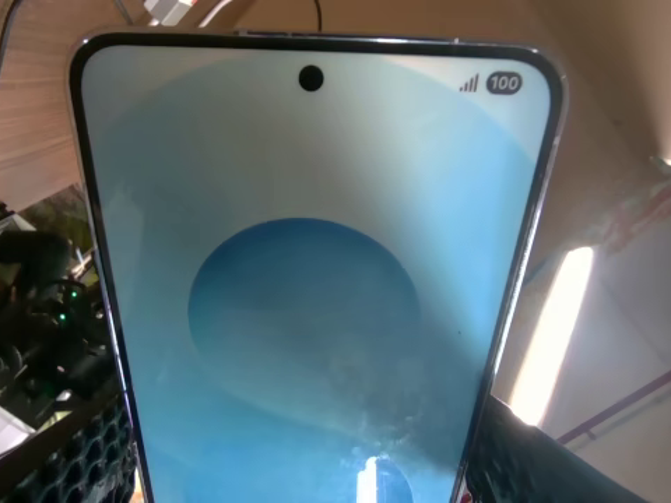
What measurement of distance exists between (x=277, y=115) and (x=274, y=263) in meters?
0.024

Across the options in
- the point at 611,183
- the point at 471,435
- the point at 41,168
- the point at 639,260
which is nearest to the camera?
the point at 471,435

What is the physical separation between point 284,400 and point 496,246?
0.049m

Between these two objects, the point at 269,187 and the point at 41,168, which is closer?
the point at 269,187

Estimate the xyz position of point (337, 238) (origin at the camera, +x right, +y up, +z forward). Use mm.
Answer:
(0, 2, 76)

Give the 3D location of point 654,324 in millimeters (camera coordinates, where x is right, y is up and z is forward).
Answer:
(1769, -407, 2580)

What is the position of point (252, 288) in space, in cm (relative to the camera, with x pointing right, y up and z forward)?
(-1.5, -0.6, 7.9)

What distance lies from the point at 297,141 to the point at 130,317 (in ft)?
0.145

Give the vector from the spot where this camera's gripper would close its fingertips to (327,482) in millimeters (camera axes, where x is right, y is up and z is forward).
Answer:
(4, -16, 2)

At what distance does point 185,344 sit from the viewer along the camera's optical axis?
0.083 meters

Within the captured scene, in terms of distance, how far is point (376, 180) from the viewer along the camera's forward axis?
7.2 cm

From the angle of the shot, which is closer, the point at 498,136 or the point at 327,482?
the point at 498,136

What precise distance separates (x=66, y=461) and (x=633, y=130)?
1065 millimetres

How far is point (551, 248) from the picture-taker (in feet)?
3.334

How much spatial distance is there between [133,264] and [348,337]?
0.132ft

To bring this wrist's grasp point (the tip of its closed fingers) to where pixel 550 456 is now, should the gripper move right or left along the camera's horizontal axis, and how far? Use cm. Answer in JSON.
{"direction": "right", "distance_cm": 3.8}

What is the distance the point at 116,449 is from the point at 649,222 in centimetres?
330.1

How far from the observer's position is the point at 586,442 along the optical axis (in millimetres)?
2545

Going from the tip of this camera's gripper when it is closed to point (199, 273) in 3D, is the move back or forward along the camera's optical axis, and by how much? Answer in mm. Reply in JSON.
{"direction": "back", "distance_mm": 17}

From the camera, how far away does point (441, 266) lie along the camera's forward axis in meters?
0.078

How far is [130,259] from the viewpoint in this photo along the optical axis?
0.251 ft

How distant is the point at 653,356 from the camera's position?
2.531 m

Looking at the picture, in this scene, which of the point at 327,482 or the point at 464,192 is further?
the point at 327,482

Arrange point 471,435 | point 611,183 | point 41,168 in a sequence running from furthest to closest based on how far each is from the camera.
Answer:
point 611,183 > point 41,168 > point 471,435

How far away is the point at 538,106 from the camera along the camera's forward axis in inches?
2.71

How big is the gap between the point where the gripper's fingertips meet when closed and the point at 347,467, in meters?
0.014

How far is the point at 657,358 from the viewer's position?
2.525 m
